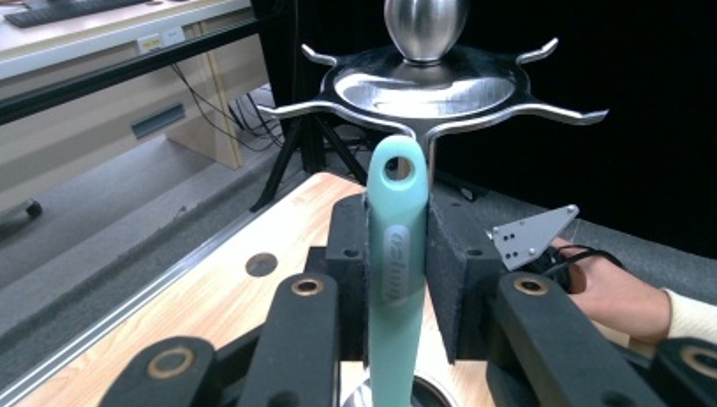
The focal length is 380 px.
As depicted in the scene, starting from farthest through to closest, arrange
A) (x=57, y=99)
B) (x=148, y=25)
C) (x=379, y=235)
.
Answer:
(x=148, y=25) > (x=57, y=99) > (x=379, y=235)

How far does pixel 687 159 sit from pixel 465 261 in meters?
1.386

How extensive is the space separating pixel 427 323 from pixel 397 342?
15.78 inches

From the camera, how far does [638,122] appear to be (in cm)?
111.2

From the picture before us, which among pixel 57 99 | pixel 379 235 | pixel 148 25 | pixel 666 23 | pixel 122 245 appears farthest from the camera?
pixel 122 245

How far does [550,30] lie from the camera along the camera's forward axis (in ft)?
3.628

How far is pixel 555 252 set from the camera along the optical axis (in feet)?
1.320

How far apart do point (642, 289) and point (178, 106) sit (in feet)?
5.175

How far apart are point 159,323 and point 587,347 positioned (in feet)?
1.887

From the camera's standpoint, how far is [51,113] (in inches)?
45.97

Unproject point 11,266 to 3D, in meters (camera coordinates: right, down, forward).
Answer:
(-1.281, 0.234, 1.397)

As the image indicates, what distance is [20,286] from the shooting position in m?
1.325

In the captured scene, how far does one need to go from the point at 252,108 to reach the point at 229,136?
0.570m

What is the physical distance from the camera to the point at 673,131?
1073 mm

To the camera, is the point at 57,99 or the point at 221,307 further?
the point at 57,99

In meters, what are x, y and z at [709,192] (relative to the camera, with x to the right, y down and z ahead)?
(1.029, -0.031, 1.116)

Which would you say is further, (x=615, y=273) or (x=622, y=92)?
(x=622, y=92)

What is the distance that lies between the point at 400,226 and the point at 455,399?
408 millimetres

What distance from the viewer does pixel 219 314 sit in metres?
0.529

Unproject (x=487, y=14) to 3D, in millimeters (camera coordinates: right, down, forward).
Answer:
(399, -586, 1183)

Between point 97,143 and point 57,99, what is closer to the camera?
point 57,99

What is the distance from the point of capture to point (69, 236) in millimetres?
1508

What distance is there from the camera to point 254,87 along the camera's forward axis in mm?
1808
